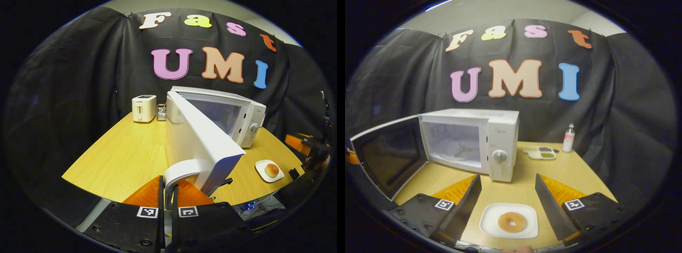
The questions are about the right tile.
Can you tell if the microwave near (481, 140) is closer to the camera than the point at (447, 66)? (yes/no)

yes

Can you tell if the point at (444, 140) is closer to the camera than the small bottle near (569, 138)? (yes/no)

yes

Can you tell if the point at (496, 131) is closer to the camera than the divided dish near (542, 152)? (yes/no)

yes

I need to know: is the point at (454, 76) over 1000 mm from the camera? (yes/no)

no

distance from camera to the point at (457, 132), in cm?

Close to 62.2 cm.

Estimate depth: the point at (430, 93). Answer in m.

It's about 0.705 m away.

